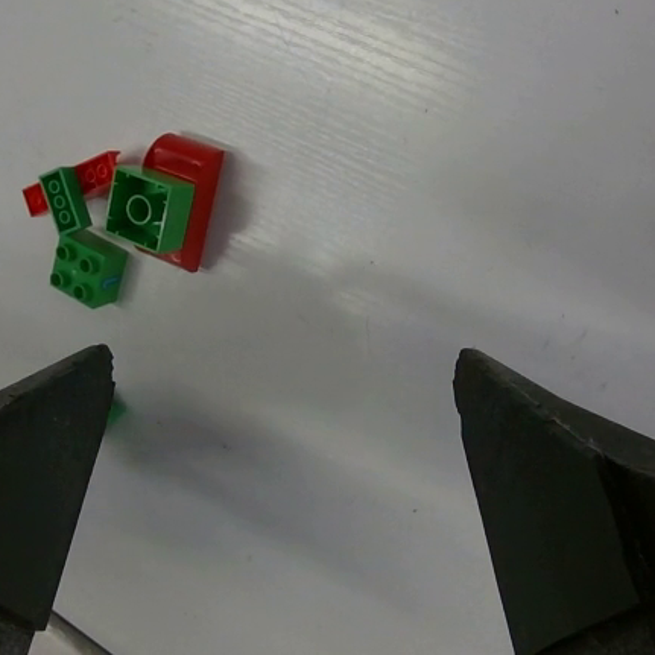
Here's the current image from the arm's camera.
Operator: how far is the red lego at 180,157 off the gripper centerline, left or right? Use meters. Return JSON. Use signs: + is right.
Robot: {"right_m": -0.05}
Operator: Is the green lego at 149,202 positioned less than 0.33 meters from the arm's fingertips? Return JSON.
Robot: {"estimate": true}
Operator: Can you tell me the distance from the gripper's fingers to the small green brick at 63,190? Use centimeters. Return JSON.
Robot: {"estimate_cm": 20}
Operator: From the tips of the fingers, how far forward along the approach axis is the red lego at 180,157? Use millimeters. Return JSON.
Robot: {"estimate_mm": 143}
